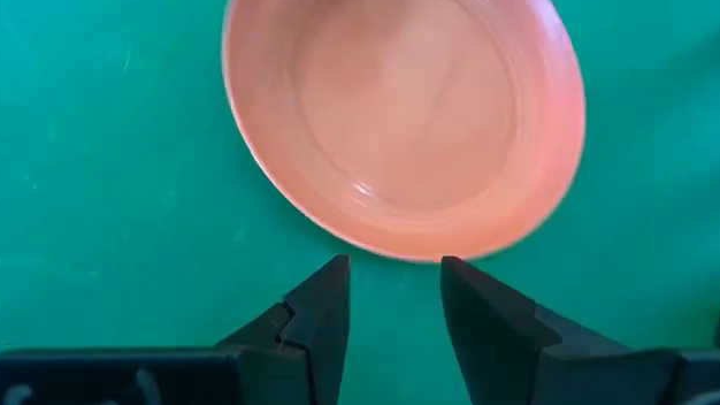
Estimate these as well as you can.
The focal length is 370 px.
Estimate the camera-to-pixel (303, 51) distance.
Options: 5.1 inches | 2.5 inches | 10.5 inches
10.5 inches
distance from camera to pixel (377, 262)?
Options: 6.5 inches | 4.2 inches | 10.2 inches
10.2 inches
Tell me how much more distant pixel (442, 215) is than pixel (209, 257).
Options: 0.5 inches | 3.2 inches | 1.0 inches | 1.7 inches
1.7 inches
